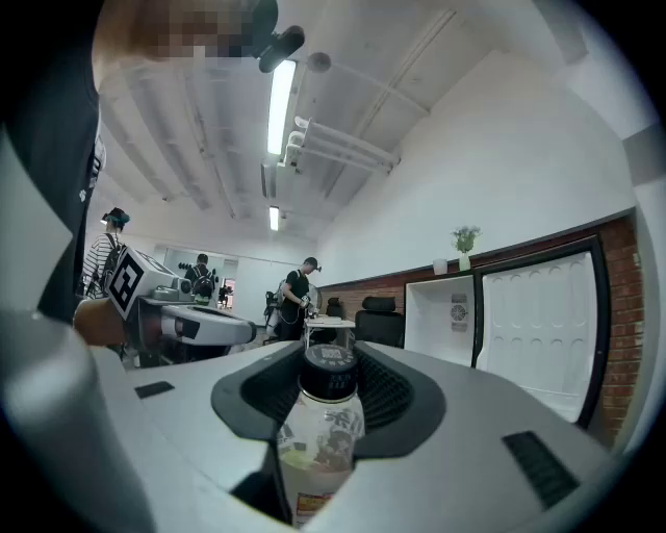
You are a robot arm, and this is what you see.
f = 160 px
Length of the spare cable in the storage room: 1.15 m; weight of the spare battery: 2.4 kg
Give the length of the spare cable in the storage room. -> The spare cable in the storage room is 1.15 m long.
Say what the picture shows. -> A gripper holds a clear bottle with a dark lid in a bright room where several people stand in the background near a table and an open white-lined fridge.
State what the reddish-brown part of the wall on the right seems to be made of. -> It seems to be made of brick.
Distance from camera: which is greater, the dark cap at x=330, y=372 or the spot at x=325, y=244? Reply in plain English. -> It would be the spot at x=325, y=244.
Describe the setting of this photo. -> It is a large indoor room with white walls, a white ceiling and some brickwork.
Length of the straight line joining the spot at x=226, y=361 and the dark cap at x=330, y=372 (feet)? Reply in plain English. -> About 0.2 feet apart.
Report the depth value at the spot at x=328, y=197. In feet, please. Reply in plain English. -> Close to 10.6 feet.
